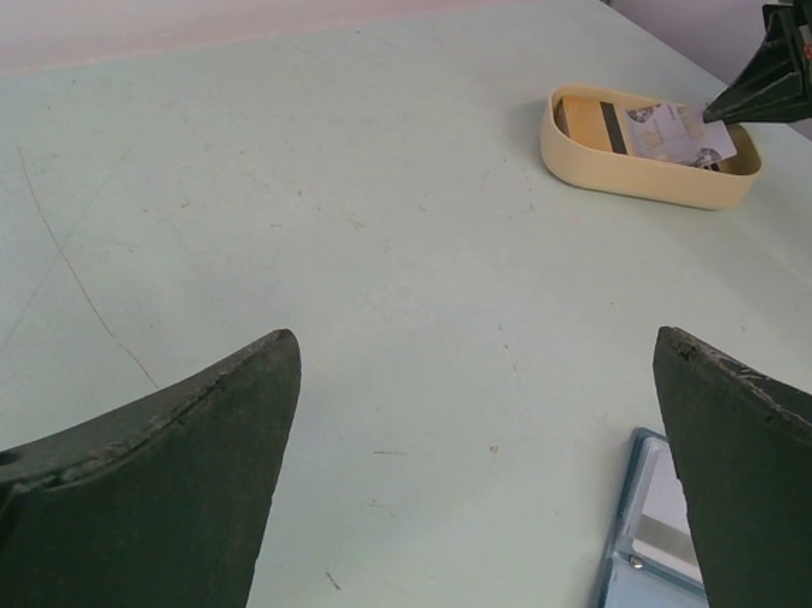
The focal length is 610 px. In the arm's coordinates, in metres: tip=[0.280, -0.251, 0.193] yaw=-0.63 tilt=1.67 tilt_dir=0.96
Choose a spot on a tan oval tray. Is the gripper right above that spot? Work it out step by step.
Tan oval tray: pixel (601, 170)
Spot straight below the gripper: (401, 591)
Error right in the image ≈ 0.130 m
Error up in the image ≈ 0.309 m
Image right, in the arm's axes = (cos(yaw), sin(yaw)) = (cos(-0.63), sin(-0.63)) = (0.808, -0.589)
Image up, in the arm's axes = (-sin(yaw), cos(yaw)) = (0.589, 0.808)
Move = error right × image right + error up × image up = 0.130 × (0.808, -0.589) + 0.309 × (0.589, 0.808) = (0.287, 0.173) m
Target = tip + move = (0.280, -0.251) + (0.287, 0.173) = (0.567, -0.078) m
Length of the move = √(0.287² + 0.173²) = 0.335 m
Lined up (within 0.02 m)? 0.335 ≥ 0.02, so no
